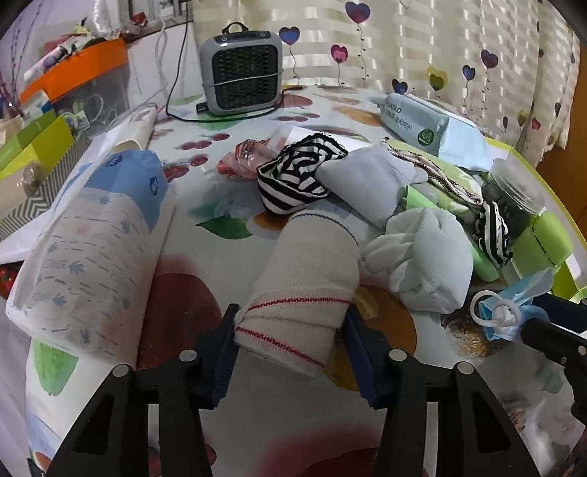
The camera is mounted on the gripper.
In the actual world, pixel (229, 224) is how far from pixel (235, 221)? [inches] distance from pixel (229, 224) to pixel (235, 221) is roughly 0.2 in
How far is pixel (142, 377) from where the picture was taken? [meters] From the viewpoint of this photo, pixel (142, 377) is 0.061 m away.
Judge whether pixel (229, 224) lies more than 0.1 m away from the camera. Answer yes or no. Yes
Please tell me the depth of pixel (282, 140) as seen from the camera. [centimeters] The estimated depth of pixel (282, 140) from the camera is 18.9 cm.
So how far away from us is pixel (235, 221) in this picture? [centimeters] Pixel (235, 221) has a depth from the camera of 18.0 cm.
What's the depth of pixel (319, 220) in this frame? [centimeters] The distance between the lens and pixel (319, 220) is 11.4 cm.
